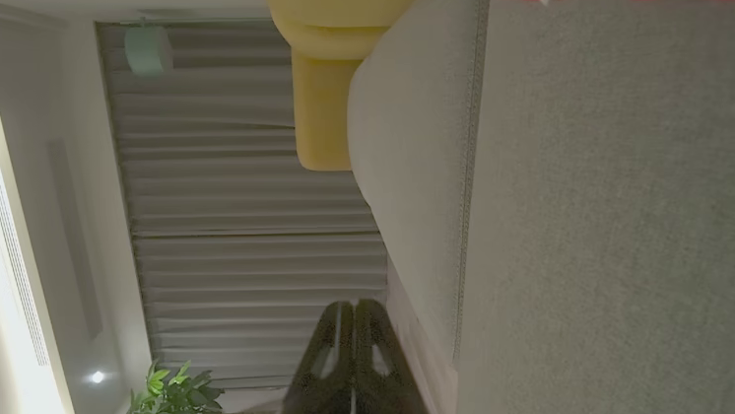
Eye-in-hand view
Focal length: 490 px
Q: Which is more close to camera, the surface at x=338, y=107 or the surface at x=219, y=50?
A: the surface at x=338, y=107
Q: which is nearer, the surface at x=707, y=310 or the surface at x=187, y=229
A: the surface at x=707, y=310
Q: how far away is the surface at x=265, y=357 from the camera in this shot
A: roughly 3.95 m
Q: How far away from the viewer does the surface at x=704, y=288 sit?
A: roughly 0.15 m
